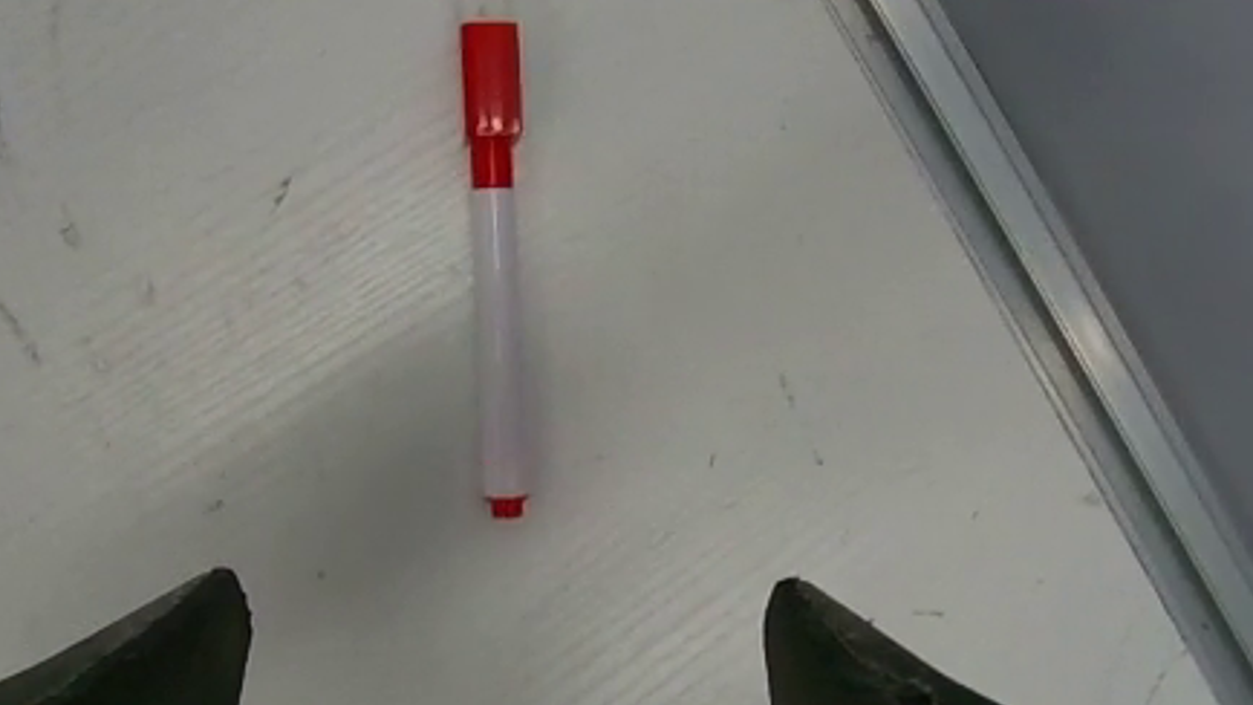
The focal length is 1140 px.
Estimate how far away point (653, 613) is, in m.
0.266
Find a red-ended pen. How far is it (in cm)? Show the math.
Pixel: (486, 33)
Edge pixels: (488, 0), (513, 517)
Size in pixels = sqrt((513 - 488)^2 + (517 - 0)^2) = 518 px
Real size ≈ 11.3 cm
Distance = focal length * real size / size in pixels = 1140 * 11.3 / 518 = 24.9 cm
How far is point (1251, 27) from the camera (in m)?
0.210
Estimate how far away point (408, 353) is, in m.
0.251
